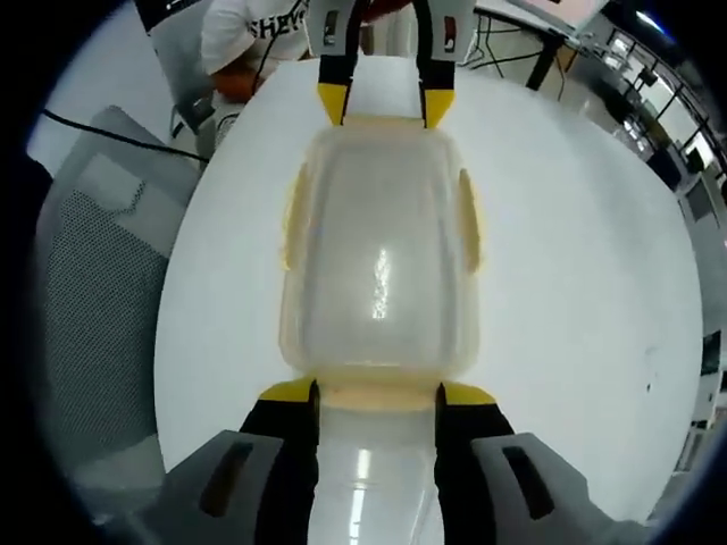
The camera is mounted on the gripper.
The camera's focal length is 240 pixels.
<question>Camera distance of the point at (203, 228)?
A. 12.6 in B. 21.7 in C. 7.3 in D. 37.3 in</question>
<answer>C. 7.3 in</answer>
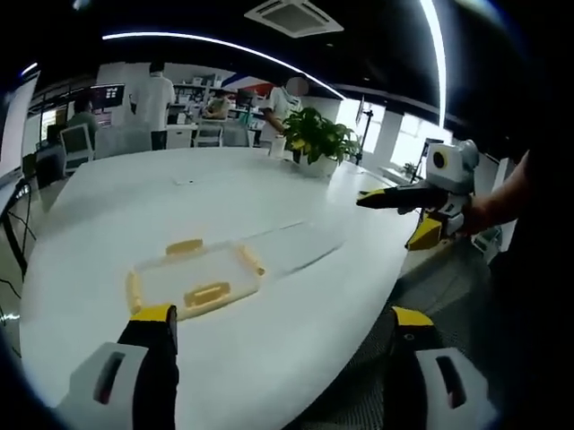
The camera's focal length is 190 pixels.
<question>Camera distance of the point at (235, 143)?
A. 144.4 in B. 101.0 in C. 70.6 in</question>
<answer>B. 101.0 in</answer>
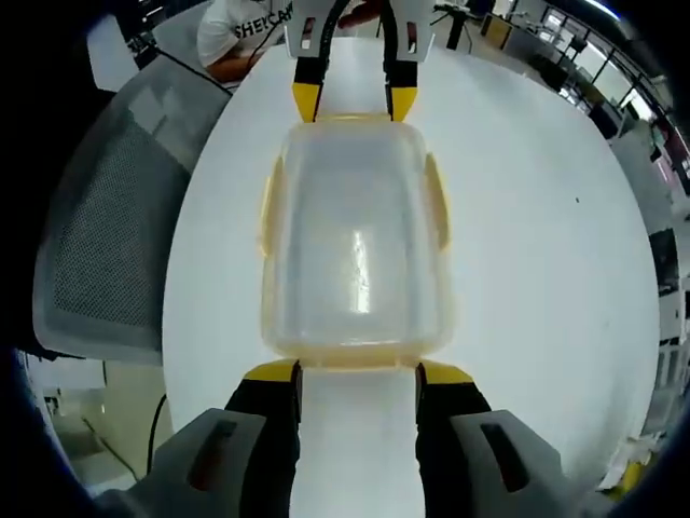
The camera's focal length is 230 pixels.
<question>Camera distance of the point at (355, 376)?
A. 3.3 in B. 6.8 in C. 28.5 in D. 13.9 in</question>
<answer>B. 6.8 in</answer>
